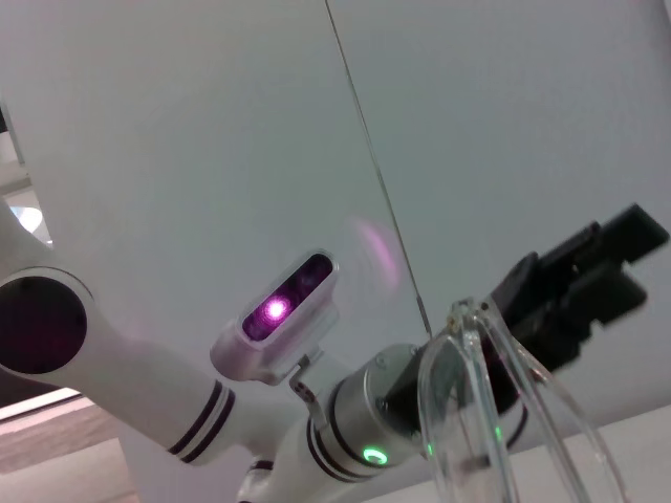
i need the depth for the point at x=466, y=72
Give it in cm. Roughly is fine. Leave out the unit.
73
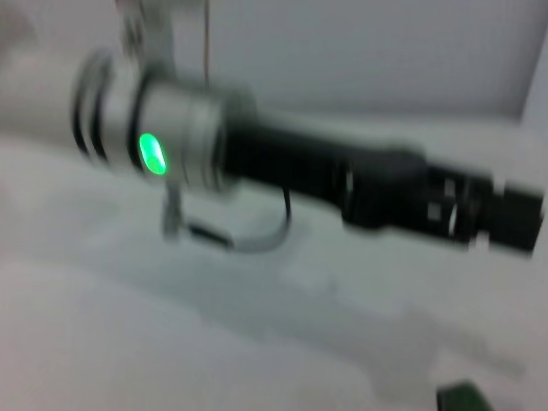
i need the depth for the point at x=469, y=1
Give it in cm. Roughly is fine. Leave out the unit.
70
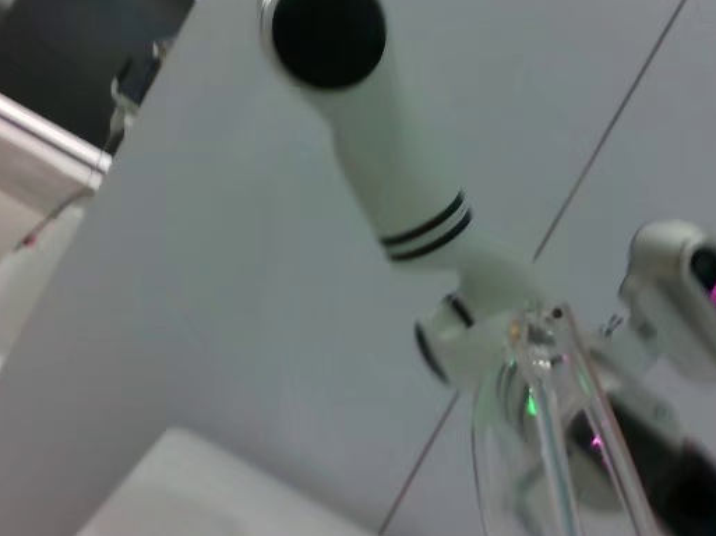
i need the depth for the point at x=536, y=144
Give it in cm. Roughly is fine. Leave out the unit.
78
